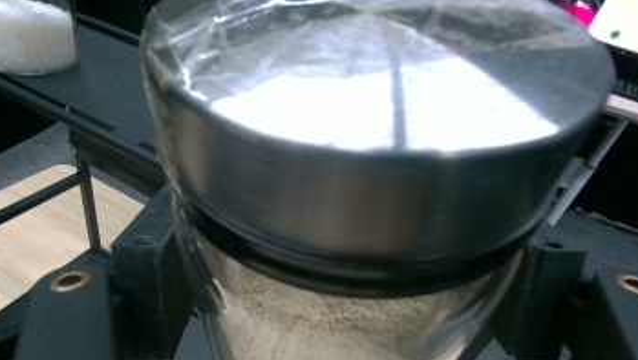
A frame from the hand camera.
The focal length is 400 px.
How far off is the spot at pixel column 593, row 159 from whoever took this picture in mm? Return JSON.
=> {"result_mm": 1662}
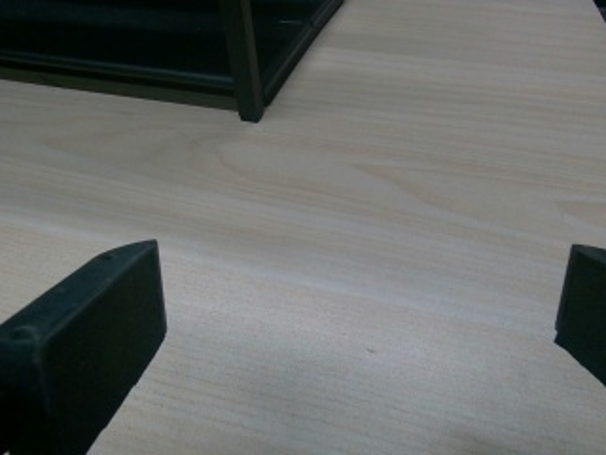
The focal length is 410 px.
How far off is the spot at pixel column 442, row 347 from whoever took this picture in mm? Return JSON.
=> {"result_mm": 120}
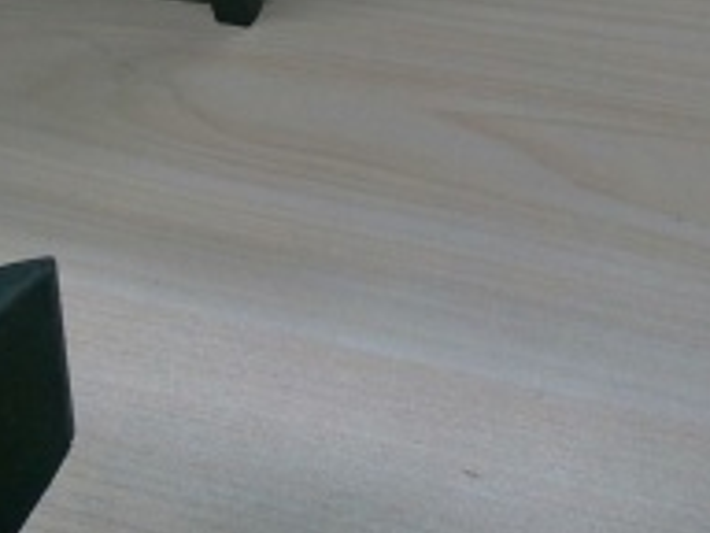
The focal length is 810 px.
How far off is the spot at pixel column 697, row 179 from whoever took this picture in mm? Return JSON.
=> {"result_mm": 165}
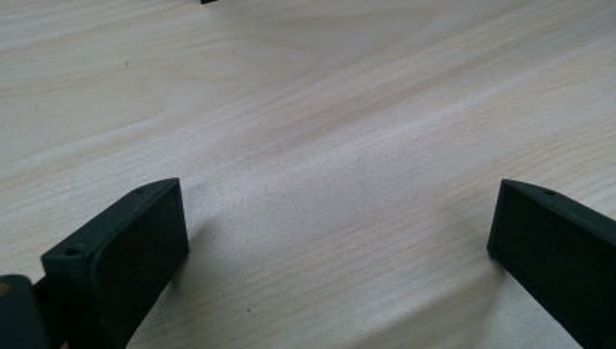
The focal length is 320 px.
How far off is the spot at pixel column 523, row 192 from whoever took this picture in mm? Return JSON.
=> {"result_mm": 84}
